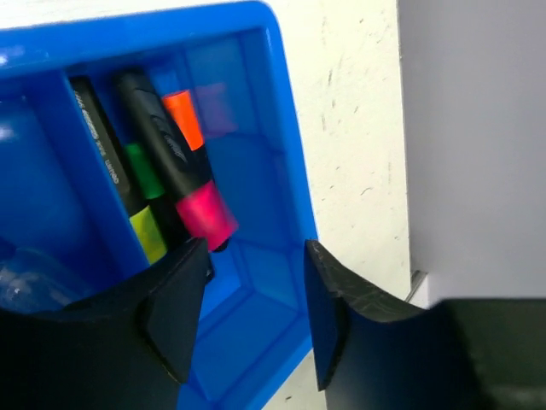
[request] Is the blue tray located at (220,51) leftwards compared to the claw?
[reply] yep
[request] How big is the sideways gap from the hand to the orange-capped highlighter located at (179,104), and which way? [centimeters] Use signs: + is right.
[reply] -4.5
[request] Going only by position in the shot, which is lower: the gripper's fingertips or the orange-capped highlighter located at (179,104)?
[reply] the gripper's fingertips
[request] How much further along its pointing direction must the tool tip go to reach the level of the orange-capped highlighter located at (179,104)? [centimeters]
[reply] 8.4
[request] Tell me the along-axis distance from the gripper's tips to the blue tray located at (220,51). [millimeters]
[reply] 84
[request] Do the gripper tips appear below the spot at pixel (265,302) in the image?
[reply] nope
